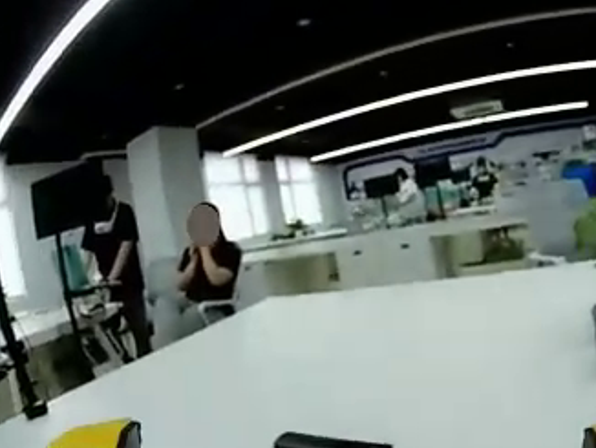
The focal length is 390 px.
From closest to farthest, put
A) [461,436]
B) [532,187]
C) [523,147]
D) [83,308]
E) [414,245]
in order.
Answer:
1. [461,436]
2. [532,187]
3. [83,308]
4. [414,245]
5. [523,147]

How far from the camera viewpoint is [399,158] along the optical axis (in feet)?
16.854

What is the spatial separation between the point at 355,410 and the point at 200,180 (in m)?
4.046

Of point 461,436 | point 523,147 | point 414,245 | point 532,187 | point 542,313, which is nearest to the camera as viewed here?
point 461,436

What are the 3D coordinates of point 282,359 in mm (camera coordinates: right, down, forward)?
(-37, 278, 765)

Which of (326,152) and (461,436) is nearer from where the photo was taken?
(461,436)

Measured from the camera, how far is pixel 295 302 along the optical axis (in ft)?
4.216

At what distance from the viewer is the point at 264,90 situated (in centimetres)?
398.9

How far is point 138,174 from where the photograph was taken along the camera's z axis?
404.5 centimetres

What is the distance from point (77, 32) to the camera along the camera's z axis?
1.898 metres

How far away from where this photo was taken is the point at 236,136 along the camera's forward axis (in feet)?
16.707

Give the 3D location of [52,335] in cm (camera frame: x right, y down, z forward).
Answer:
(-137.9, 57.9, 175.2)

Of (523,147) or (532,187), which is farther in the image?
(523,147)

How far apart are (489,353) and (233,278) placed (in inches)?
77.79

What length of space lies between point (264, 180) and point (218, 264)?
3.011 m

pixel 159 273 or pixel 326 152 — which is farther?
pixel 326 152

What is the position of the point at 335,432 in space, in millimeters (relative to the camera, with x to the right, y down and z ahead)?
(41, 268, 445)

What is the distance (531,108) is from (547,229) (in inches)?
143.70

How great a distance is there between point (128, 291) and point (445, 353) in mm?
2330

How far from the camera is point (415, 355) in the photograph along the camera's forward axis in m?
0.630

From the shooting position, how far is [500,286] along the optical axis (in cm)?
92.4

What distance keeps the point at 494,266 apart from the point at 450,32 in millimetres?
2517

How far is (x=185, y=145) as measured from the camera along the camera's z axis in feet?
13.729
